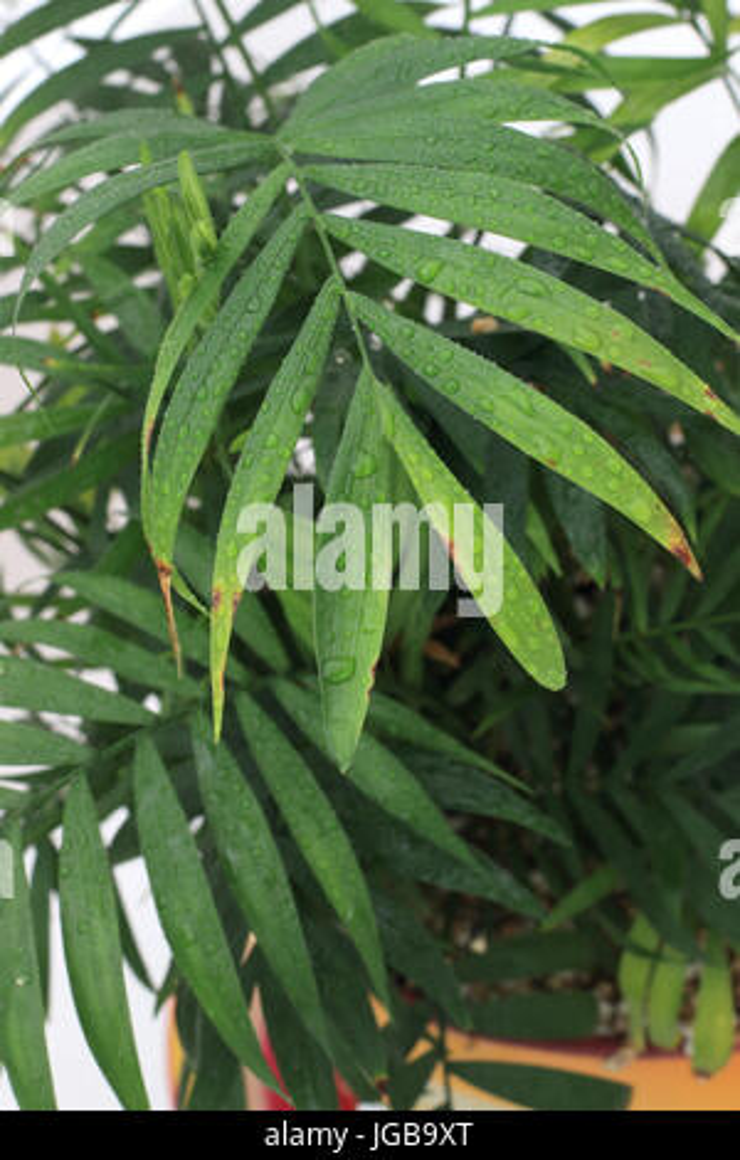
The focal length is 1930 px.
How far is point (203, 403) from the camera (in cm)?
47.3
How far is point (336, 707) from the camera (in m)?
0.435
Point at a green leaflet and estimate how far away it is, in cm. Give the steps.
Location: (265, 467)
Edge pixels: (215, 729), (329, 280)
Size in pixels = √((329 − 215)² + (729 − 280)²) = 463 px
Actual size ≈ 11.0 cm
Distance from the camera = focal length × actual size ÷ size in pixels = 1930 × 11.0 ÷ 463 = 45.9 cm
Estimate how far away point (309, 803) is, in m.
0.597
